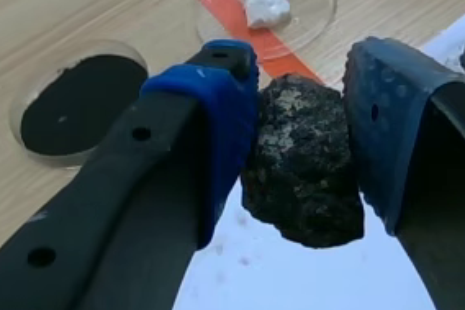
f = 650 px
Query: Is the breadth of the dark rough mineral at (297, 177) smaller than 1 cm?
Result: no
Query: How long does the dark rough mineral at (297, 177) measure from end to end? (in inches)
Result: approx. 1.5 in
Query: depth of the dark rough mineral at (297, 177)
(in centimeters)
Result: approx. 13.6 cm
